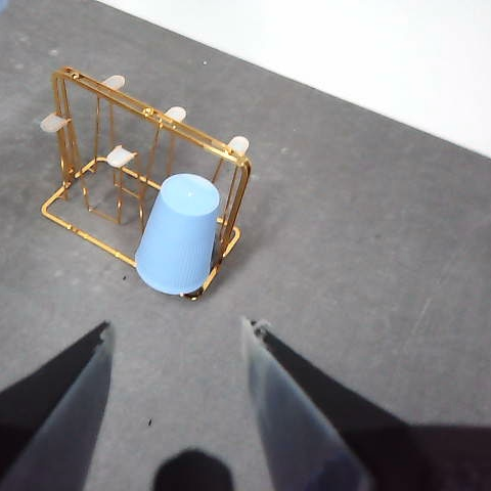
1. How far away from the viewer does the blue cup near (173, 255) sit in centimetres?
Approx. 42.2 cm
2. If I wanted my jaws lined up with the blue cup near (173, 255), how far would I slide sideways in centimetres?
1.2 cm left
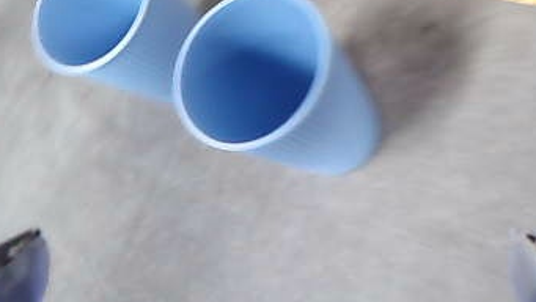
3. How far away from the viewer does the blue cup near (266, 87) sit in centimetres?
Approx. 41.3 cm
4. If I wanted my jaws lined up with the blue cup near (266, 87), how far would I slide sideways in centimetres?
1.5 cm left
